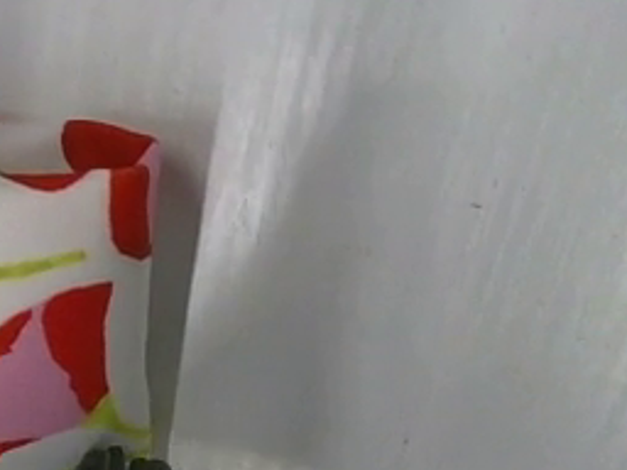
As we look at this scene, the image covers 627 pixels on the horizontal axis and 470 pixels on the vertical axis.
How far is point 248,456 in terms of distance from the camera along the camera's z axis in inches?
6.04

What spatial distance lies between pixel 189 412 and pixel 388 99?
0.058 metres

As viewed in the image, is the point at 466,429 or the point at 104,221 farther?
the point at 466,429

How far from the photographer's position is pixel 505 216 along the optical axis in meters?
0.139

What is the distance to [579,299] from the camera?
13.9 centimetres

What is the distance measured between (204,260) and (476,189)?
0.134 feet

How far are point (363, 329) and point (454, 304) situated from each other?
0.014 meters

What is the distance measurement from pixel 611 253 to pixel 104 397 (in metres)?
0.072

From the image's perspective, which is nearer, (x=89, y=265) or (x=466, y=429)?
(x=89, y=265)

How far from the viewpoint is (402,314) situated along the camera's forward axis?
14.4cm

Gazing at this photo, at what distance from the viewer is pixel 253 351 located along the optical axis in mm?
149

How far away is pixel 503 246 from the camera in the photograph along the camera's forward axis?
0.139m

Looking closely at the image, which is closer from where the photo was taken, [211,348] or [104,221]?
[104,221]

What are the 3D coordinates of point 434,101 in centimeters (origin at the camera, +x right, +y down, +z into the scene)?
(1.6, -1.7, 13.7)

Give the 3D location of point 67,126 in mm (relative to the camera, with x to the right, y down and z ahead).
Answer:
(-37, -16, 143)

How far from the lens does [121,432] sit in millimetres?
136

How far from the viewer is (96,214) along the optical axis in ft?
0.398

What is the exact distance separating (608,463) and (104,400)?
74 millimetres

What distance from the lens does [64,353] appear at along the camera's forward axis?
12.4 centimetres

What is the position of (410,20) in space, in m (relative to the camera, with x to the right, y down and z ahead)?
(0.012, -0.028, 0.135)

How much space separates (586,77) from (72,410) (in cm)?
8.0
